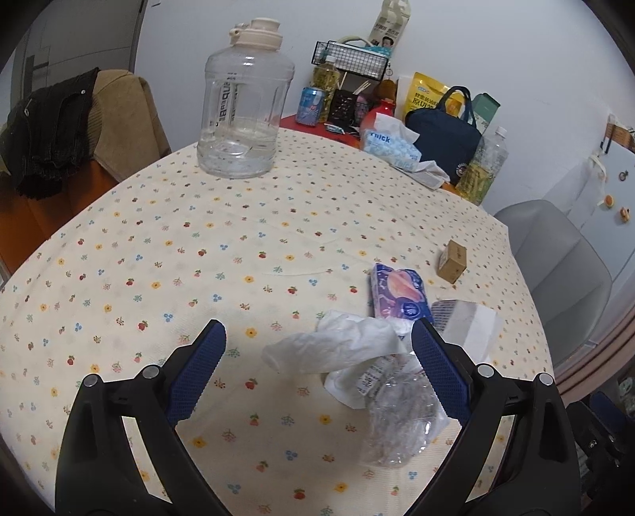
Prompt: Under 0.046 m from the camera, the spot at (198, 427)?
Response: Nope

Prompt: Estimate the distance between the camera and the spot at (407, 180). Report lengths in m.
Response: 0.489 m

Prompt: Find the depth of the spot at (238, 258). Report lengths in m.
Response: 0.212 m

Prompt: Give me the direct distance from the spot at (196, 422) to the spot at (238, 258). Report lengths in m.
Response: 0.142 m

Prompt: Say whether the spot at (196, 422) is located less than 0.2 m from the camera that shot this.
Response: Yep

Prompt: Estimate the camera's range to the spot at (266, 404). Report lengths in m.
Response: 0.130 m

Prompt: Going by depth from the camera, is the spot at (211, 303) the nearer one relative to the spot at (259, 125)?
Response: Yep

Prompt: Say how far the spot at (211, 303) is from the spot at (259, 125). Report lengths in m.
Response: 0.236 m

